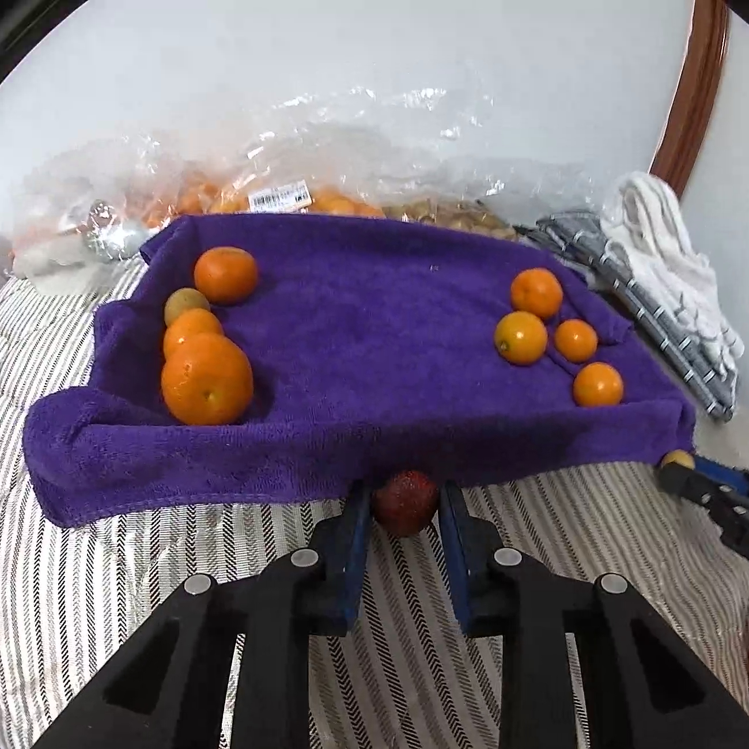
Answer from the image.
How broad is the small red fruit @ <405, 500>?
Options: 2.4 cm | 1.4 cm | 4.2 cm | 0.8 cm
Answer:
2.4 cm
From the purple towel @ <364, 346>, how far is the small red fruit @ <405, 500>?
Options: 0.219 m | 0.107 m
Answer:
0.107 m
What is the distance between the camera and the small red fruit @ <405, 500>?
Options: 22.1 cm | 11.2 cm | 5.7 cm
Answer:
11.2 cm
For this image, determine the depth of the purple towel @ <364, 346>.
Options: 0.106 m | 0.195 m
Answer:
0.195 m
